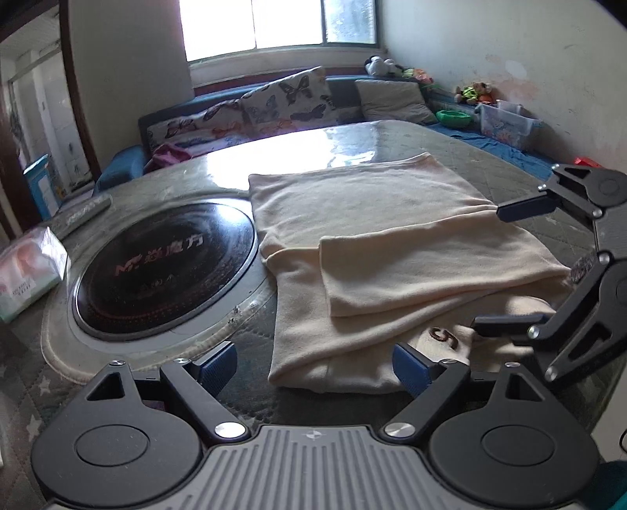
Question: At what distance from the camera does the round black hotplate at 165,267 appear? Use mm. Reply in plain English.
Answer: The round black hotplate at 165,267 has a depth from the camera of 279 mm.

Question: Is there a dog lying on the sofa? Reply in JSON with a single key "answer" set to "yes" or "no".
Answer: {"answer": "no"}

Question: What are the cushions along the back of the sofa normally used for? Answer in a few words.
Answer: Resting or leaning against

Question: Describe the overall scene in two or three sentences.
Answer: A table in a living room holds a folded cream-coloured cloth item beside a round dark panel, with black gripper parts reaching in from the bottom and right. Behind it is a blue sofa with patterned cushions beneath a bright window. Soft toys and a clear plastic bin sit near the wall on the right.

